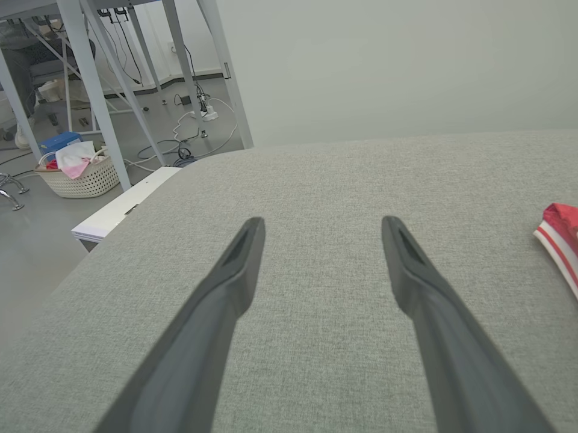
distance from camera to the surface at x=237, y=41	63 cm.
the surface at x=213, y=142 camera depth	160 cm.
the surface at x=273, y=24 camera depth	59 cm.
distance camera to the surface at x=480, y=195	28 cm.
camera-to-surface at x=385, y=305 distance	21 cm.
the surface at x=380, y=367 range from camera	18 cm.
3D dist the surface at x=385, y=305 to the surface at x=480, y=195	16 cm.
the surface at x=11, y=139 camera range	239 cm.
